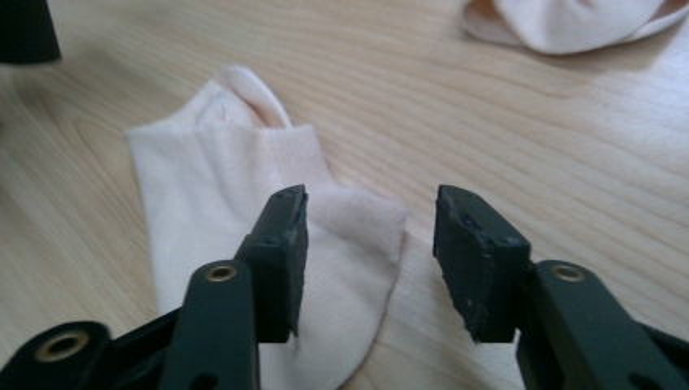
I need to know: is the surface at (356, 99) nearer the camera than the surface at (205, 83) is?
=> Yes.
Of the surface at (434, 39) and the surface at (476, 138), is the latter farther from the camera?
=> No.
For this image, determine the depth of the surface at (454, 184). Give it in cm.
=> 13.3 cm.
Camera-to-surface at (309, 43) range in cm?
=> 19.3 cm.
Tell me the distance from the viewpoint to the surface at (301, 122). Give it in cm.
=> 16.3 cm.
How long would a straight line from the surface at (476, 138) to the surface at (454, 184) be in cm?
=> 2.4 cm.
